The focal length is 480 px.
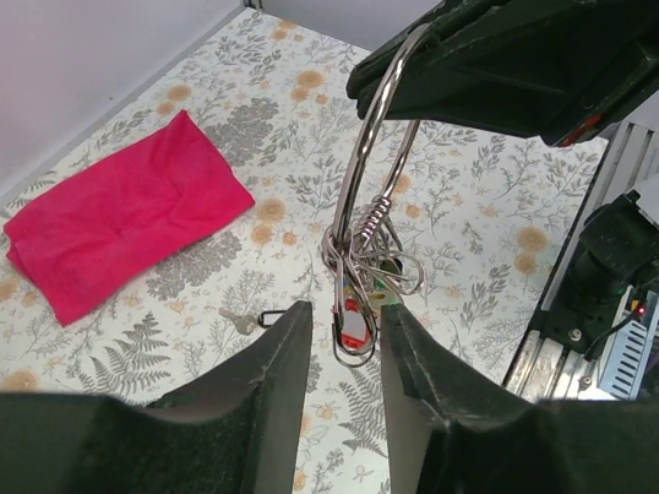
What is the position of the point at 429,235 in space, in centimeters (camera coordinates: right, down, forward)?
(13.4, -1.5, 63.4)

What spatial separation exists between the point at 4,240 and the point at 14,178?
11.2 centimetres

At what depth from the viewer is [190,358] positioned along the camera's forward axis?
56.1cm

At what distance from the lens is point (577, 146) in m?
0.707

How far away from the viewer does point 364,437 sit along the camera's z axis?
0.503 meters

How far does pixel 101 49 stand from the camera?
2.478 ft

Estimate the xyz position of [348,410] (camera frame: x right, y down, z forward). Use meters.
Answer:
(0.021, 0.179, 0.519)

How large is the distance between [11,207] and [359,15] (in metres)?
0.649

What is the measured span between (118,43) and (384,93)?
766 mm

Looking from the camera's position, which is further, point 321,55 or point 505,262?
point 321,55

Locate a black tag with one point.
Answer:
(277,316)

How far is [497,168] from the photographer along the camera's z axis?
692mm

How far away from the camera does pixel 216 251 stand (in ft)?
2.090

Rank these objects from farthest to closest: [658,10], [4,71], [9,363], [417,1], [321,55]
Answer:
[321,55], [417,1], [4,71], [9,363], [658,10]

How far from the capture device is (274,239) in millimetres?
643

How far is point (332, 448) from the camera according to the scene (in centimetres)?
49.9

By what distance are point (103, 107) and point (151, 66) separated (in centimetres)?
11.5

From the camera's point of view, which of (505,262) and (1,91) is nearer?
(505,262)
